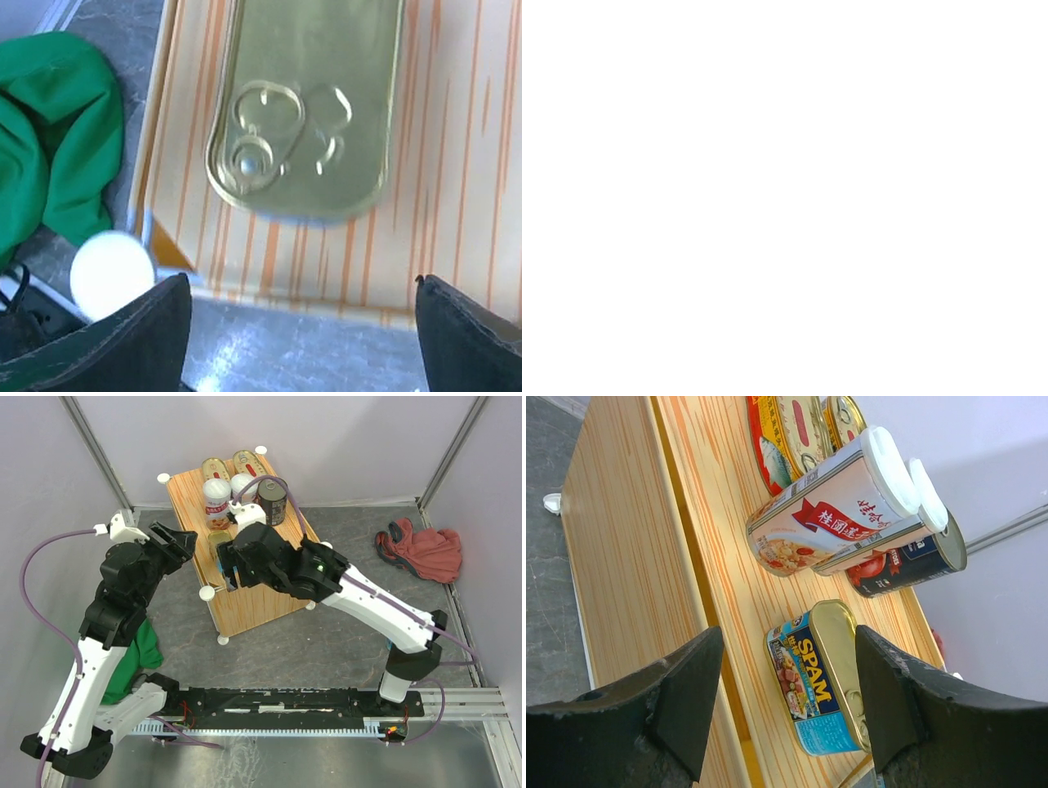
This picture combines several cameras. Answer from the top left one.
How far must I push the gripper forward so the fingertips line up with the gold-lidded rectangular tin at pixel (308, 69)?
5.5 cm.

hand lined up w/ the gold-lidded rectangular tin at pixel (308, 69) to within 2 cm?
No.

